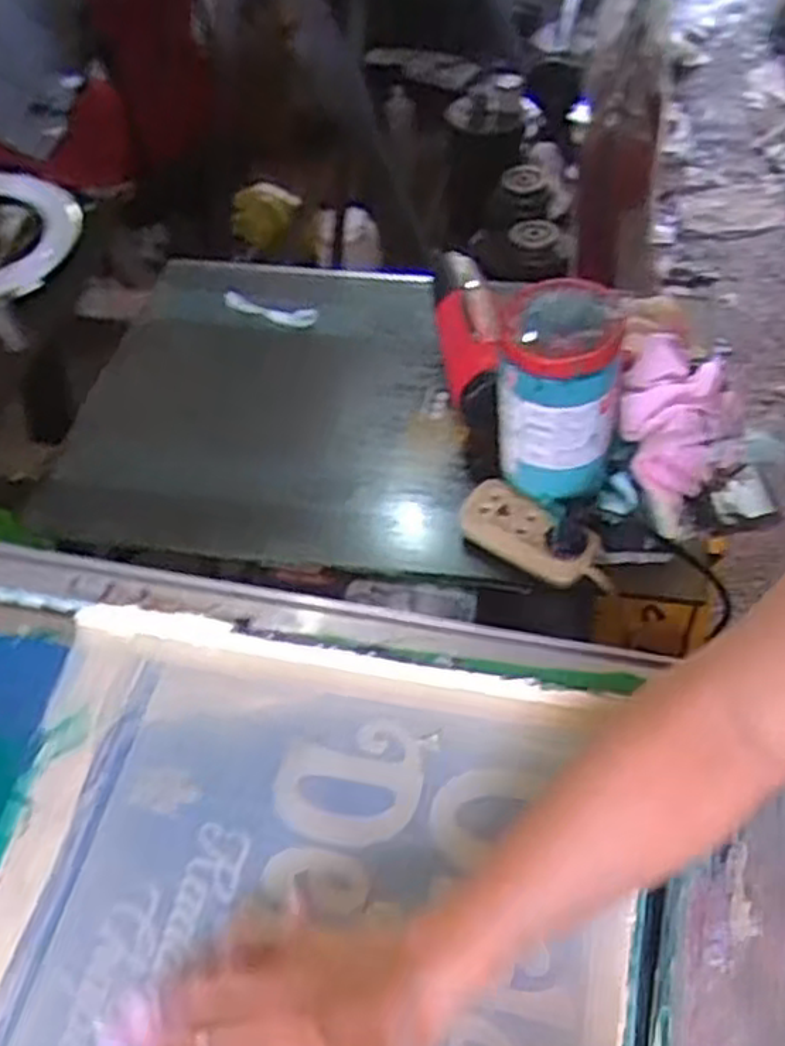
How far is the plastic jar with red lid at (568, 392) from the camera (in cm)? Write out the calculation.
Edges: (567, 279), (548, 507)
True span ≈ 18.7 cm
Span in pixels = √((567 − 548)² + (507 − 279)²) = 229 px
Focal length ≈ 890 px
Distance from the camera = focal length × true span ÷ span in pixels = 890 × 18.7 ÷ 229 = 72.7 cm
